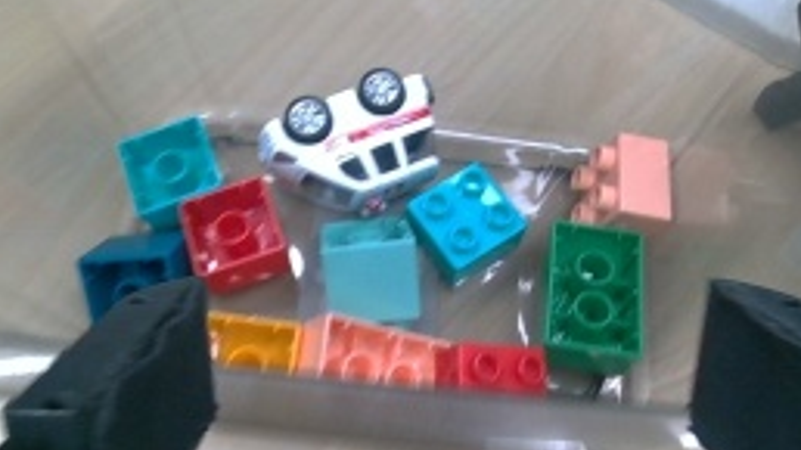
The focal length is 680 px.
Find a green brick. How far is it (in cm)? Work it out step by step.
Location: (597, 252)
Edge pixels: (592, 370), (600, 227)
Span in the image = √((600 − 592)² + (370 − 227)²) = 143 px
Actual span ≈ 5.1 cm
Depth = focal length × actual span ÷ span in the image = 680 × 5.1 ÷ 143 = 24.3 cm
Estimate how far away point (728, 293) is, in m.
0.09
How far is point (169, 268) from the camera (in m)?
0.23
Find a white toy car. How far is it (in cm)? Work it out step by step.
Location: (346, 147)
Edge pixels: (277, 178), (434, 119)
Span in the image = √((434 − 277)² + (178 − 119)²) = 168 px
Actual span ≈ 5.9 cm
Depth = focal length × actual span ÷ span in the image = 680 × 5.9 ÷ 168 = 23.9 cm
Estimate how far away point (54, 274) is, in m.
0.26
